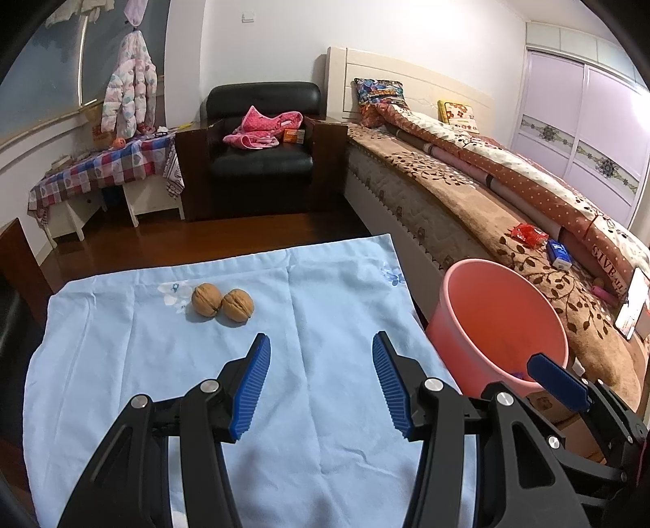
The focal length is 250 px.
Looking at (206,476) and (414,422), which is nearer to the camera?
(206,476)

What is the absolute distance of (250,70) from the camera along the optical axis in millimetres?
1312

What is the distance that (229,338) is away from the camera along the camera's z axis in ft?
0.817

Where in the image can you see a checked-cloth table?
(110, 163)

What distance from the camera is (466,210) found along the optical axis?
56.7 cm

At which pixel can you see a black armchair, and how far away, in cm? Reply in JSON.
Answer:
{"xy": [262, 154], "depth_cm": 120.8}

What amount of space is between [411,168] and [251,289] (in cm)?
75.3

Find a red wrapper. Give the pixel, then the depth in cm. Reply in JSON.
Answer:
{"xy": [528, 236], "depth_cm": 43.4}

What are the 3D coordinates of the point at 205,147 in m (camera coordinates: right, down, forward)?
(-0.596, -0.650, 1.051)

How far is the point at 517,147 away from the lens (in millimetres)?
1993

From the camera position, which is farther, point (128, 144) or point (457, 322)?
point (128, 144)

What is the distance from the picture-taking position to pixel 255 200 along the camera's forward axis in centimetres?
131.6

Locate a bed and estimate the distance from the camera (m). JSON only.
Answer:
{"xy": [488, 195], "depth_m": 0.644}

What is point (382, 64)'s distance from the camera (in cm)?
134.7

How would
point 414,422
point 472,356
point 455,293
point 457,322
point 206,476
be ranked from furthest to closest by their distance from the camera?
point 455,293
point 457,322
point 472,356
point 414,422
point 206,476

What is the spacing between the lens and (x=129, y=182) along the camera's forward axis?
1.060 meters

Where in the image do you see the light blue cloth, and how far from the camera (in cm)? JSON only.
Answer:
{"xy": [203, 366], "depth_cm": 22.0}

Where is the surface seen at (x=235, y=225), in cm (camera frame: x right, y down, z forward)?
(-48.9, -28.3, 132.5)

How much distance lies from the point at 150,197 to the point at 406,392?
161.5 centimetres

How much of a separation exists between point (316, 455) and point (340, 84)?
78.18 inches

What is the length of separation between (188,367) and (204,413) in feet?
0.627

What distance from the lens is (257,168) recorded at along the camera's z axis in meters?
1.192

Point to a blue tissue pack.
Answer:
(560, 254)
